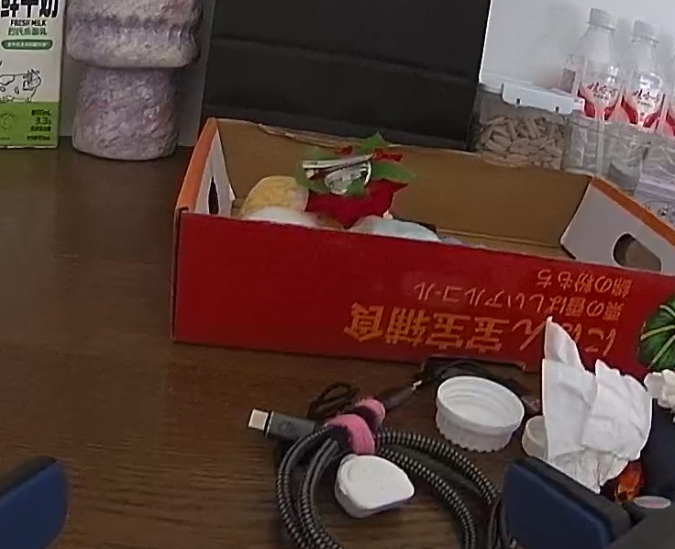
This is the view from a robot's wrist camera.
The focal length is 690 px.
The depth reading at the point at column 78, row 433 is 10 inches.
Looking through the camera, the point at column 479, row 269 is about 13 inches away.
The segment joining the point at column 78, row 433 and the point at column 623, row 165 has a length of 24 inches.
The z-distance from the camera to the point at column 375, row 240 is 13 inches.
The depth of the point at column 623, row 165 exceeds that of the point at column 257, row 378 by 14 inches.
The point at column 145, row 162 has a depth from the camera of 25 inches.
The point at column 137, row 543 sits 8 inches from the camera.
